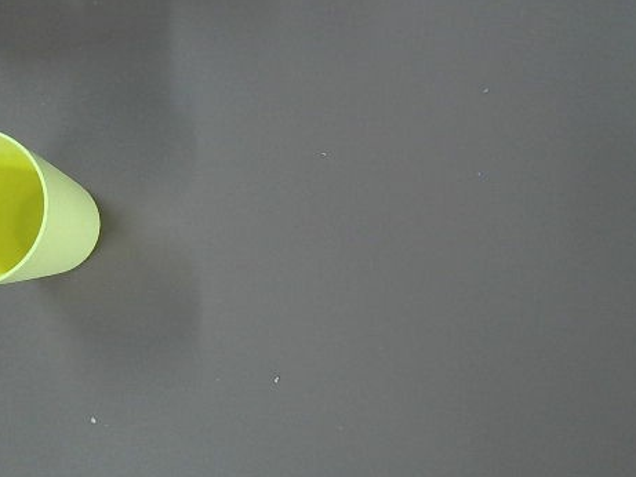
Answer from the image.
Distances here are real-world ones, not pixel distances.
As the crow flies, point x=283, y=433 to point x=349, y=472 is 43 millimeters.
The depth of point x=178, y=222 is 379 millimeters.
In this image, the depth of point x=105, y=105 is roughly 390 millimeters.
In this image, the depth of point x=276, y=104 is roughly 381 millimeters.
